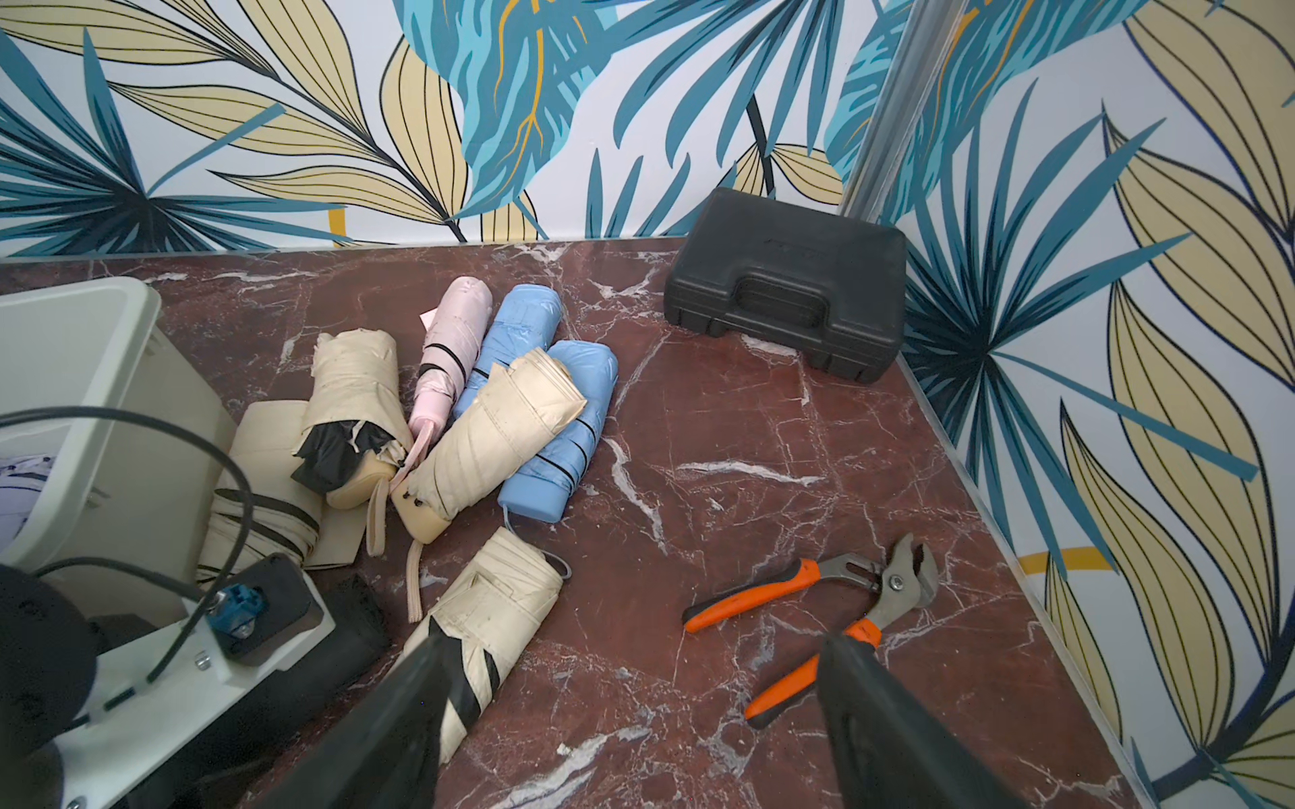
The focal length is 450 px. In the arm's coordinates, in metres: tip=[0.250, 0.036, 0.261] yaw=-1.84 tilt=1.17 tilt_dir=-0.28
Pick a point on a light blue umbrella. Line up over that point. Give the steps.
Light blue umbrella: pixel (537, 493)
Going straight down, the gripper lands at: (630, 760)
Offset right in the picture ~ -0.077 m
Offset up in the picture ~ 0.158 m
Picture right, in the arm's axes = (cos(yaw), sin(yaw)) = (cos(-1.84), sin(-1.84)) = (-0.266, -0.964)
Picture up, in the arm's axes = (-sin(yaw), cos(yaw)) = (0.964, -0.266)
Move = offset right * picture right + offset up * picture up = -0.077 * (-0.266, -0.964) + 0.158 * (0.964, -0.266) = (0.173, 0.032) m
Goal = tip + move = (0.250, 0.036) + (0.173, 0.032) = (0.423, 0.068) m
Distance to move = sqrt(0.173**2 + 0.032**2) = 0.176 m
Lined up before moving (within 0.02 m)? 0.176 >= 0.02, so no
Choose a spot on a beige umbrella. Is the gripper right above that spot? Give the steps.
Beige umbrella: pixel (528, 402)
Going straight down, the gripper lands at: (630, 760)
Offset right in the picture ~ -0.084 m
Offset up in the picture ~ 0.205 m
Picture right, in the arm's axes = (cos(yaw), sin(yaw)) = (cos(-1.84), sin(-1.84)) = (-0.266, -0.964)
Picture up, in the arm's axes = (-sin(yaw), cos(yaw)) = (0.964, -0.266)
Move = offset right * picture right + offset up * picture up = -0.084 * (-0.266, -0.964) + 0.205 * (0.964, -0.266) = (0.220, 0.026) m
Goal = tip + move = (0.250, 0.036) + (0.220, 0.026) = (0.470, 0.062) m
Distance to move = sqrt(0.220**2 + 0.026**2) = 0.222 m
Lined up (within 0.02 m)? 0.222 >= 0.02, so no
